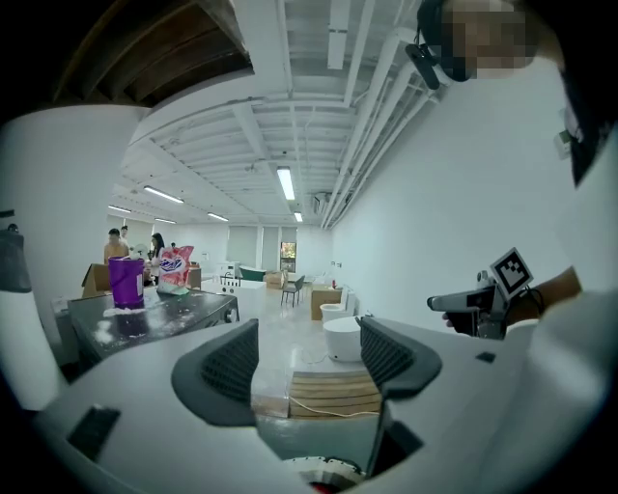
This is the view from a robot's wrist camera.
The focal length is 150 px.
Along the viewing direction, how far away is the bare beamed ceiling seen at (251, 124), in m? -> 1.252 m from the camera.
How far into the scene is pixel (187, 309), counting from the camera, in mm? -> Roughly 416 mm.
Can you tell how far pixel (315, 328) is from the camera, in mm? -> The depth is 2415 mm.
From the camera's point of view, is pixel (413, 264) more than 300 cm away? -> no
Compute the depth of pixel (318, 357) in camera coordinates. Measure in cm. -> Roughly 162.2 cm.
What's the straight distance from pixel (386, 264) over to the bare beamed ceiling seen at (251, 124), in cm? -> I get 221.3 cm.
